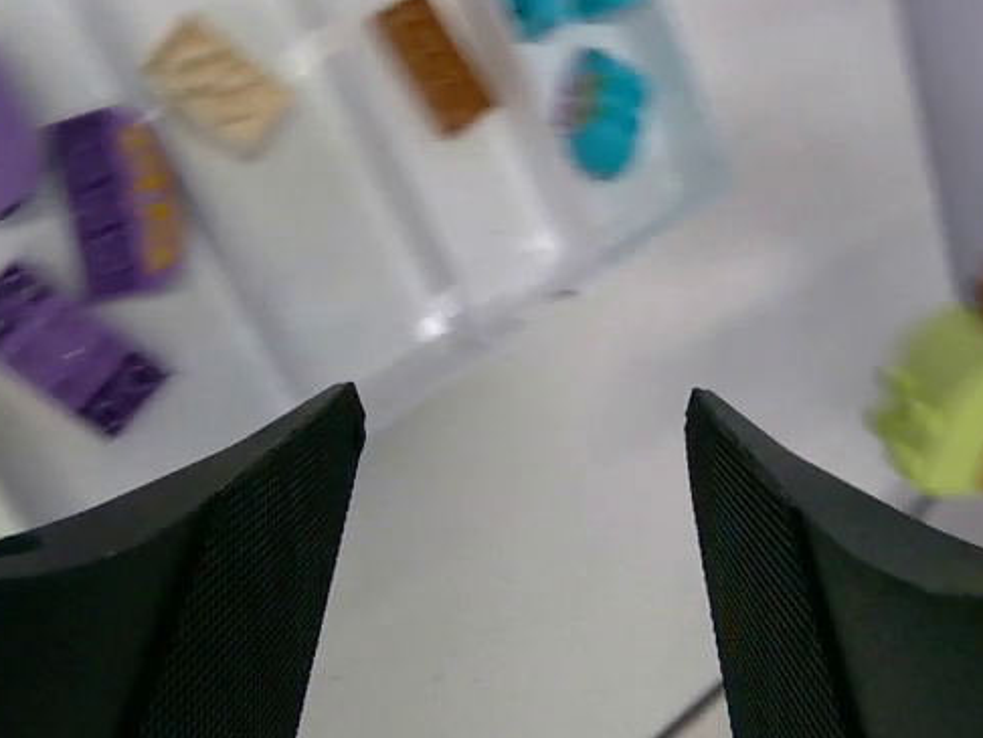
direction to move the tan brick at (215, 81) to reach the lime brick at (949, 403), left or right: right
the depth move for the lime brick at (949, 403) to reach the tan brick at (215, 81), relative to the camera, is farther
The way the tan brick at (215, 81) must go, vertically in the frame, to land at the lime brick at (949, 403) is down.
